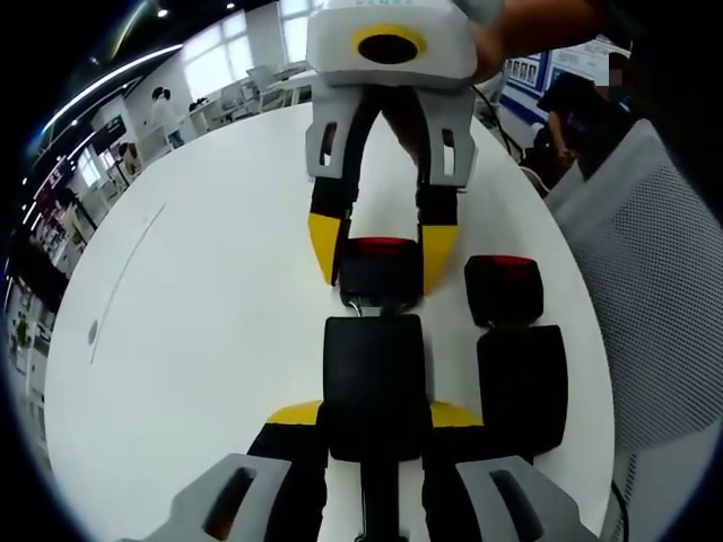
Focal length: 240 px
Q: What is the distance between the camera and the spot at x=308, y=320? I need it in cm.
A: 16 cm
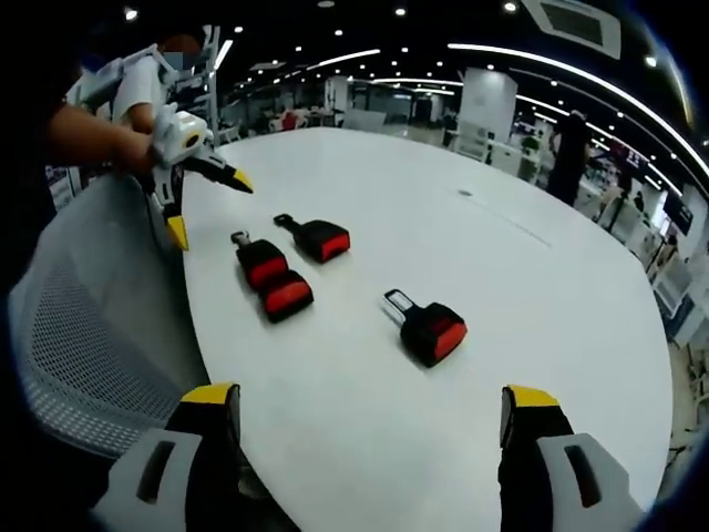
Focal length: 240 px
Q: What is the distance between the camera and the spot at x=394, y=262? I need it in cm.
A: 31 cm
